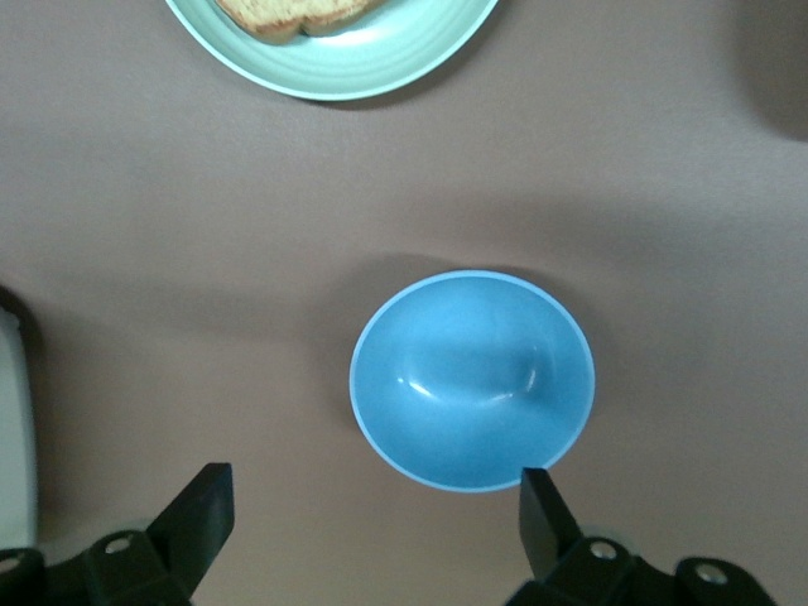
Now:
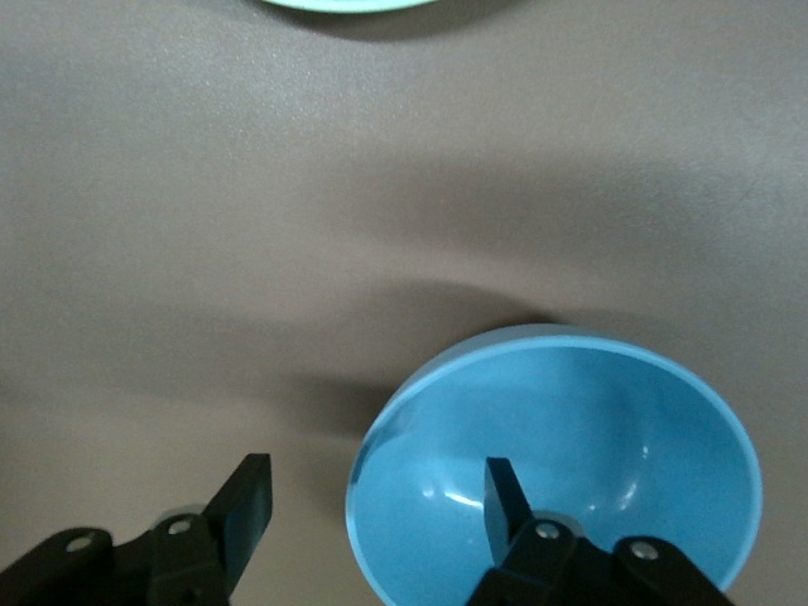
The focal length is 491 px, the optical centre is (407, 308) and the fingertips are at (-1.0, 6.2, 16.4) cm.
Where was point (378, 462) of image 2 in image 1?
[367, 358]
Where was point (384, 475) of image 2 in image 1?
[371, 366]
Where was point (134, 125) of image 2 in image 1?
[213, 166]
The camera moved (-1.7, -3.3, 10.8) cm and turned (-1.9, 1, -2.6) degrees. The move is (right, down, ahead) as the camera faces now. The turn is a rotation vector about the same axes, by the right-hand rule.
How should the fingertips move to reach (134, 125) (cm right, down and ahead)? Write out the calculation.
In image 1: (213, 166)
Lens distortion: small
Without the rotation = (213, 166) rotated by (1.9, -1, 2.6) degrees = (208, 138)
Disparity in x = 208 - 134 = 74 px
Pixels from centre = 208 - 407 = -199 px
Depth = (focal length · move right - pixels from centre · move ahead) / disparity = (491 · (-1.7) - (-199) · 10.8) / 74 = (-834.7 - (-2149.2)) / 74 = 1314.5 / 74 = 17.8 cm
Right of the camera = (x - centre x) · depth / focal length = (134 - 407) · 17.8 / 491 = -9.9 cm
Down from the camera = (y - centre y) · depth / focal length = (125 - 308) · 17.8 / 491 = -6.6 cm
From the fingertips = (right, down, depth) - fingertips = (-9.9, -6.6, 17.8) - (-1.0, 6.2, 16.4) = (-8.9, -12.8, 1.4) cm
Between the fingers? no
